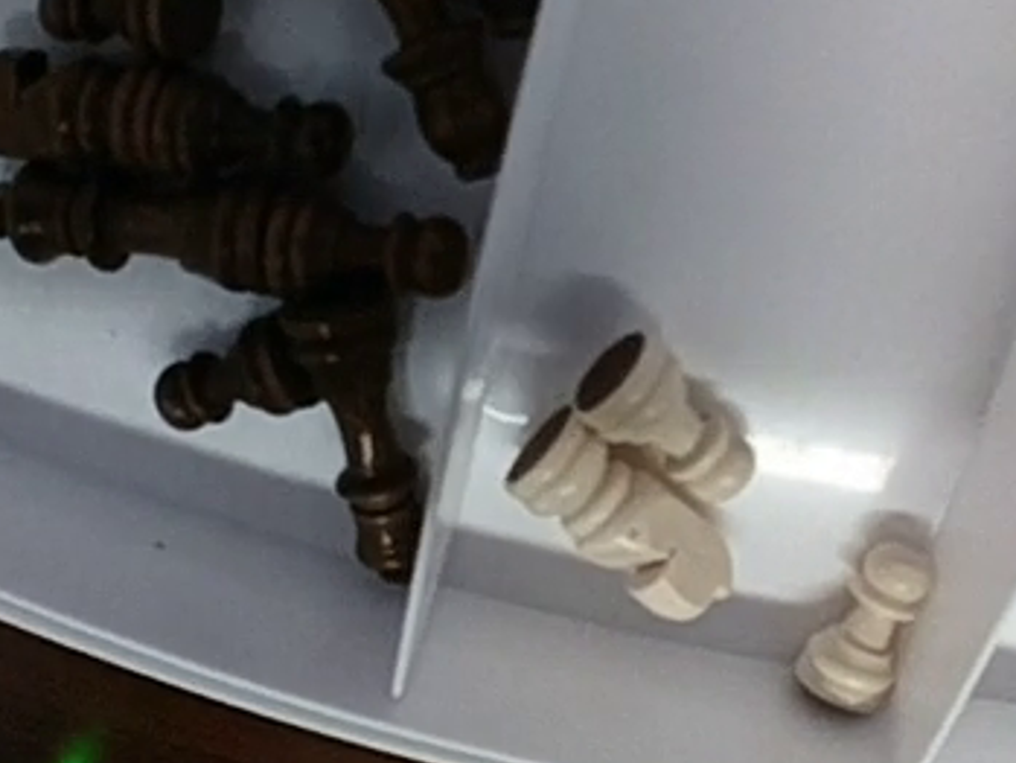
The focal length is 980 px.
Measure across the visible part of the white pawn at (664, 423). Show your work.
Real span: about 3.0 cm
Edges: (599, 358), (735, 494)
Span in pixels = sqrt((735 - 599)^2 + (494 - 358)^2) = 192 px
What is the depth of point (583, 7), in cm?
13.3
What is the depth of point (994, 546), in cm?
13.5
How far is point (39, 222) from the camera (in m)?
0.134
